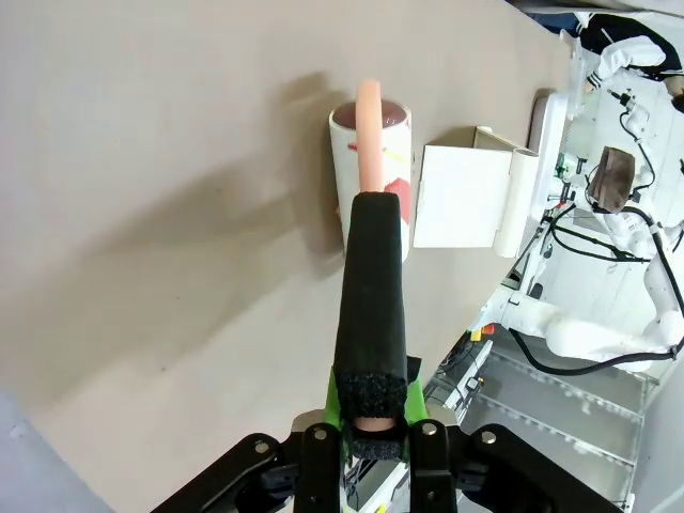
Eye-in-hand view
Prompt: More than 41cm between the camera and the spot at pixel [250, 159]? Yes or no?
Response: No.

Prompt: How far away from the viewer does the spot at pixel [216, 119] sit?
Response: About 6.1in.

